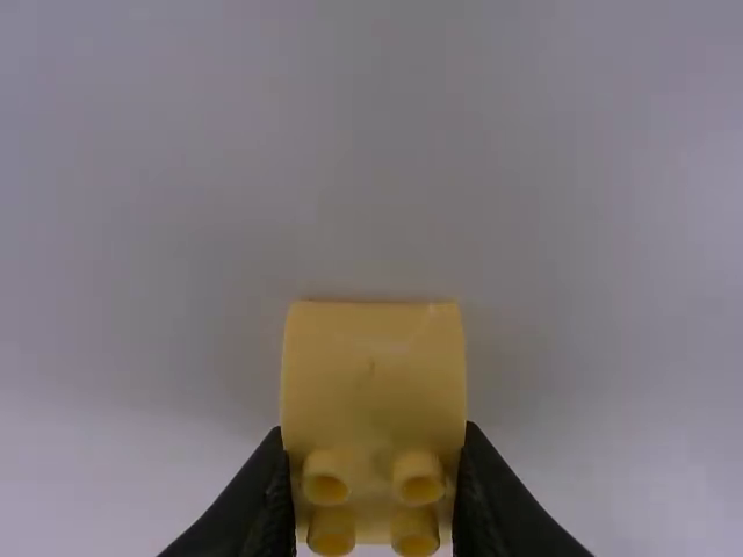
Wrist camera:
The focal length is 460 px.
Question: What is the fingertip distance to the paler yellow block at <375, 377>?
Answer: 1.0 in

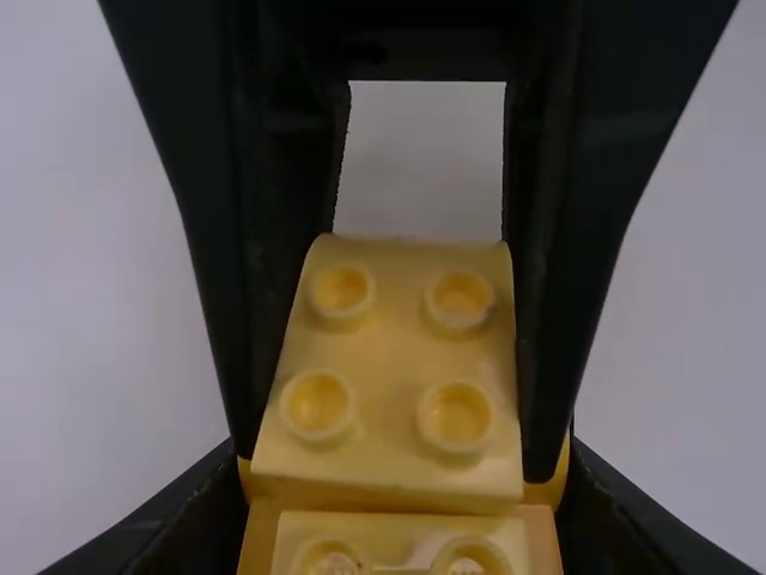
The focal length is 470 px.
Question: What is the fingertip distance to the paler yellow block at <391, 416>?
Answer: 1.5 in

